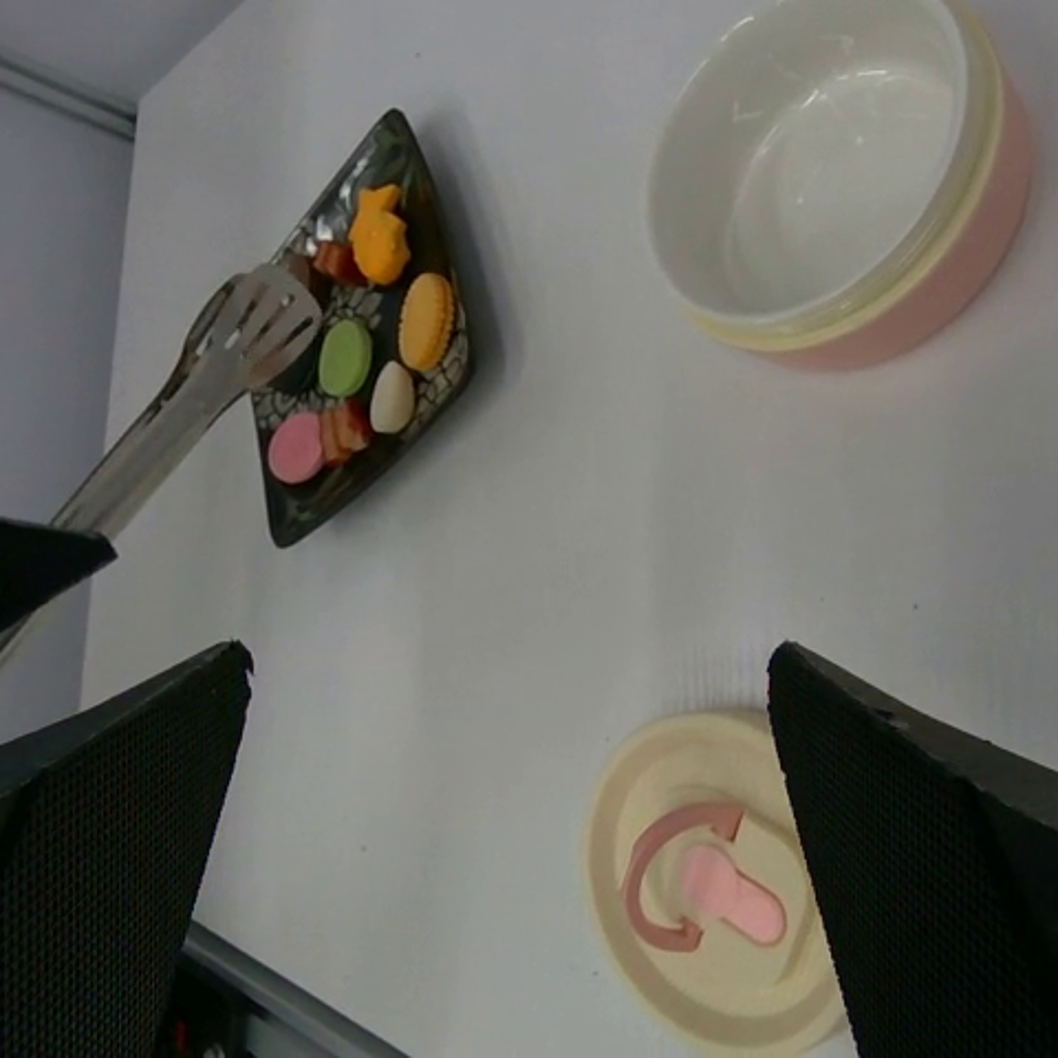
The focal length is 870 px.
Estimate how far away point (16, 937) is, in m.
0.08
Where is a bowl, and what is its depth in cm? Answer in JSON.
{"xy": [840, 175], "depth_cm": 29.5}
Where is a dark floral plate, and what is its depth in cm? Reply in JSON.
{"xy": [389, 155], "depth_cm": 47.1}
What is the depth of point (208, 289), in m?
0.68
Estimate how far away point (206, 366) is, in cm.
39.9
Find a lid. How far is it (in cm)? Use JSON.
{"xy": [697, 880], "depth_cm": 30.0}
